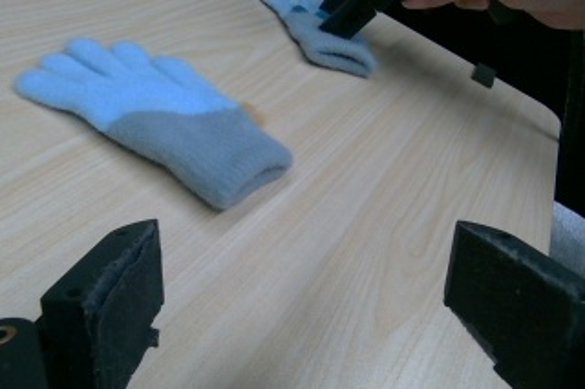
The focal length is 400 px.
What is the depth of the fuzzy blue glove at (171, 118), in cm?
21.3
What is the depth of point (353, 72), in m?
0.303
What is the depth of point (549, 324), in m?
0.069
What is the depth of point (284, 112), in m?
0.245
